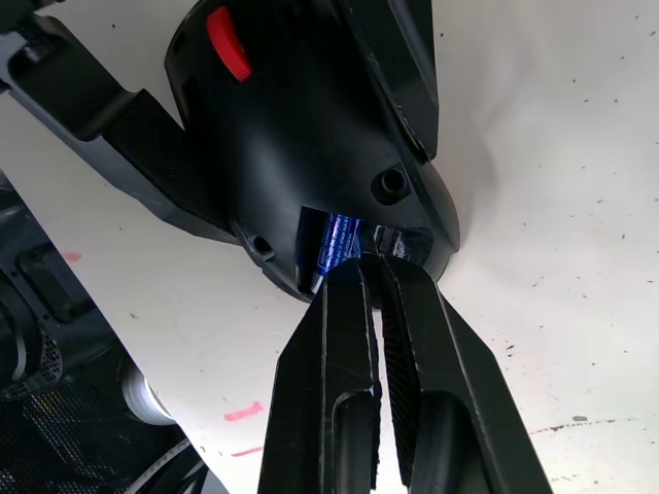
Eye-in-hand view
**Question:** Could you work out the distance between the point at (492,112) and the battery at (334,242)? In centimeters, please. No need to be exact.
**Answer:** 6 centimeters

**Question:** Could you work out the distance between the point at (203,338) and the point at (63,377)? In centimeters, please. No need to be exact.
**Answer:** 20 centimeters

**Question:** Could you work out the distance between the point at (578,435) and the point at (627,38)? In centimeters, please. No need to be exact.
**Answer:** 13 centimeters

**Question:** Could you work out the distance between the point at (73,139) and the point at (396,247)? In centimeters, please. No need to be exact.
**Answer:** 8 centimeters

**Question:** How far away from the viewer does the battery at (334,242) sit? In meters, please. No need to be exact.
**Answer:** 0.11 meters

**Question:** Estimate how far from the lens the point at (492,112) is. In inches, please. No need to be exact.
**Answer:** 5 inches

